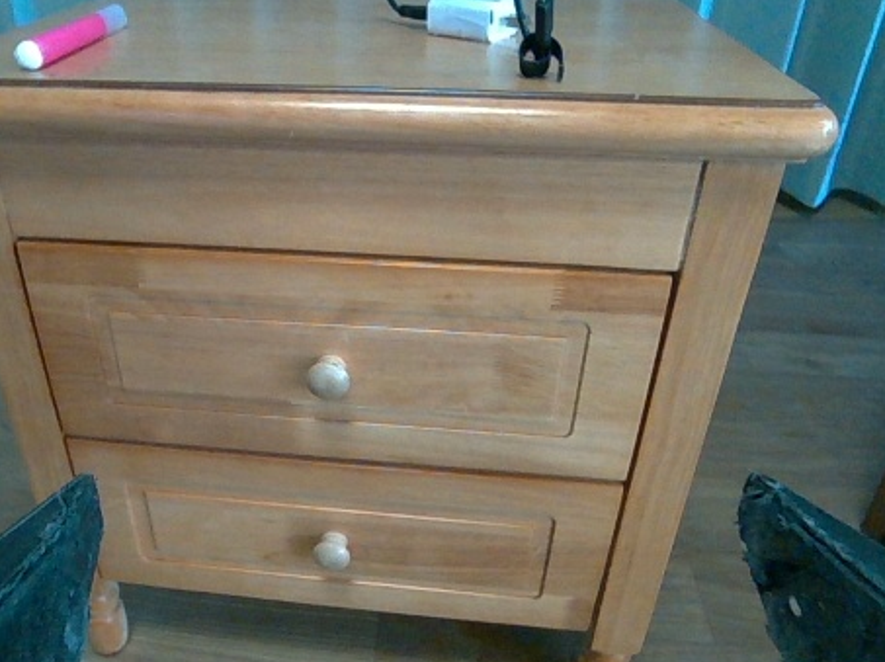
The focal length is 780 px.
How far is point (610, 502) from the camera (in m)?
0.494
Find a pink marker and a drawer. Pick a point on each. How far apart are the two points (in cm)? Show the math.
Pink marker: pixel (40, 51), depth ≈ 42.1 cm
Drawer: pixel (473, 368), depth ≈ 45.2 cm
Gap across the image ≈ 29.7 cm
Depth gap = 45.2 - 42.1 = 3.1 cm
Total distance = sqrt(gap across the image^2 + depth gap^2) = sqrt(29.7^2 + 3.1^2) = 29.9 cm
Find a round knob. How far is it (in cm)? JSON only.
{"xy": [327, 377], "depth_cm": 44.9}
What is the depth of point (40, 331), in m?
0.480
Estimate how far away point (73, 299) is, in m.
0.465
